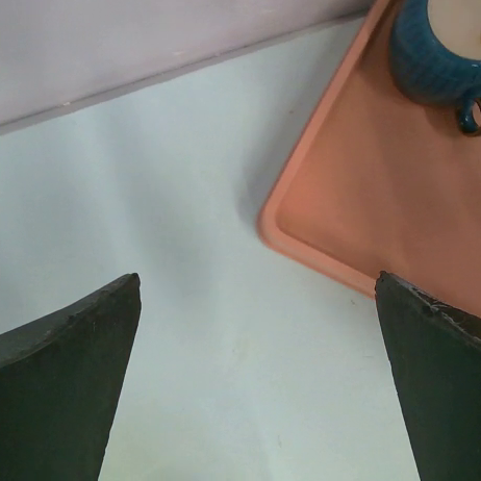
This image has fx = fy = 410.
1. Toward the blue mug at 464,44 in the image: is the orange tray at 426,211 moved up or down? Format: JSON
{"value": "up"}
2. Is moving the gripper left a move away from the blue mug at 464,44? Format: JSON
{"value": true}
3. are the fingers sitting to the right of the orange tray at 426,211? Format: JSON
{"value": false}
